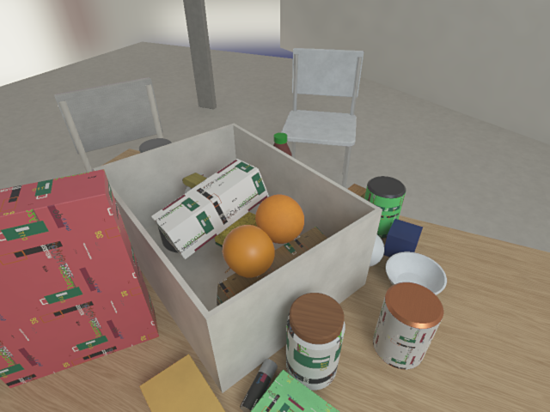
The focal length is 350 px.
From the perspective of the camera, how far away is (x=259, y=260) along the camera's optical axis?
1.562 feet

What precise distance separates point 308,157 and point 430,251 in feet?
6.958

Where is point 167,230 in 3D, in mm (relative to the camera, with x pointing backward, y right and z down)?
(-563, -175, 40)

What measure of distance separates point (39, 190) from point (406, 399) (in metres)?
0.523

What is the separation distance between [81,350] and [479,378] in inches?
22.18

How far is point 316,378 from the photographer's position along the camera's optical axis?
0.452m

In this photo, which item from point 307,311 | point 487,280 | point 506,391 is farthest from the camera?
point 487,280

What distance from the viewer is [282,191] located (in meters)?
0.707

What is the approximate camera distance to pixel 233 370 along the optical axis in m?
0.463

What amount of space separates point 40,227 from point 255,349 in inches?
11.87

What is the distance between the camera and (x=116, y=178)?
64.7 centimetres

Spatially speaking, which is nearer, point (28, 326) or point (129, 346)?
point (28, 326)

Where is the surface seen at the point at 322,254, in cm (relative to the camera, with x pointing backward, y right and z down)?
(-46.7, 6.4, 6.5)

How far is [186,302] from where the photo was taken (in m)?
0.419

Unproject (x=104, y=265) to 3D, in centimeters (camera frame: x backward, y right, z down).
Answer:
(-42.6, -21.0, 7.3)

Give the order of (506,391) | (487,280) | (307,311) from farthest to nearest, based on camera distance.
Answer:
(487,280) → (506,391) → (307,311)

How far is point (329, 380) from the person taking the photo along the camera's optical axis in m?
0.469

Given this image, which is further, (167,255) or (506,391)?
(167,255)

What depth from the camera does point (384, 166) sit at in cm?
264.1

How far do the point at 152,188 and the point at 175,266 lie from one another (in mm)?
170

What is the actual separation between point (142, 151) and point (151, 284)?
0.290 m

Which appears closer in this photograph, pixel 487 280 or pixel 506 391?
pixel 506 391

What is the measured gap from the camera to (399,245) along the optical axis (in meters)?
0.647
